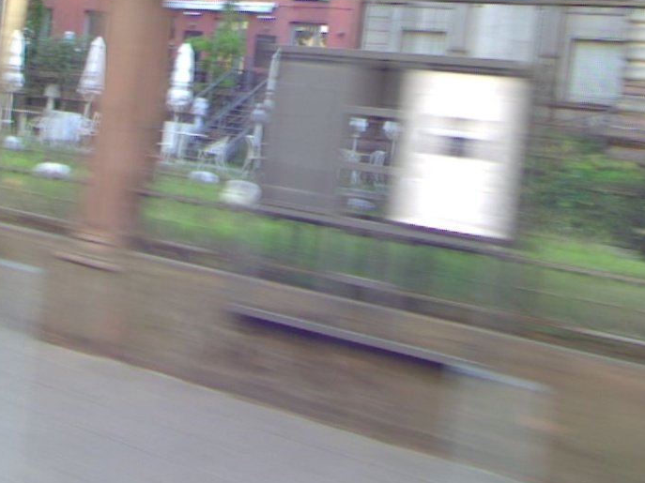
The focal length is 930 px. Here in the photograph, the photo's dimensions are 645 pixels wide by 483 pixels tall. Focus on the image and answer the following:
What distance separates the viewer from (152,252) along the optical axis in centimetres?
565

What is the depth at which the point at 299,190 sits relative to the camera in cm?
466

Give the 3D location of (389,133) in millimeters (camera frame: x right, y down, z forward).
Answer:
(340, -553, 4914)

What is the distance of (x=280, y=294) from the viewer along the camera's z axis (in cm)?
479

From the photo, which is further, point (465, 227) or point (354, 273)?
point (354, 273)

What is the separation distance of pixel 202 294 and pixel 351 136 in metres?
1.20

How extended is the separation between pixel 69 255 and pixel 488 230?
2.46 m

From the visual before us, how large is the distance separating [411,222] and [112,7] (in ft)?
7.21

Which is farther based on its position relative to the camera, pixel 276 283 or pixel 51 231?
pixel 51 231

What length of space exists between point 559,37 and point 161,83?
228cm

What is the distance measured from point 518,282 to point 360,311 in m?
1.04

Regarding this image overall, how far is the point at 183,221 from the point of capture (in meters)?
6.86

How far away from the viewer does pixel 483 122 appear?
14.0 feet

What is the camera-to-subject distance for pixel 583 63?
81.0 feet

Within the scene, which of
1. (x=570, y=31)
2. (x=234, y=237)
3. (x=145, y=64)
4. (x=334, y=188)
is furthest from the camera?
(x=234, y=237)

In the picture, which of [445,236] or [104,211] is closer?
[445,236]

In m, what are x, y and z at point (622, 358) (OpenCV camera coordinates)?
(1.29, 0.48, 4.24)

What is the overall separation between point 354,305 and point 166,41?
1.94 m

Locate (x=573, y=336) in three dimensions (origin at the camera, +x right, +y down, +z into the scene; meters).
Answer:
(1.18, 0.43, 4.61)

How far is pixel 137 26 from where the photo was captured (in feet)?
16.8

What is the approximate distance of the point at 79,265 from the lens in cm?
533

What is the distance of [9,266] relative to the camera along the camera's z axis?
5596mm

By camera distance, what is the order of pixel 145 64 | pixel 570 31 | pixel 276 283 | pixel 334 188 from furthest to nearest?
pixel 145 64, pixel 276 283, pixel 334 188, pixel 570 31
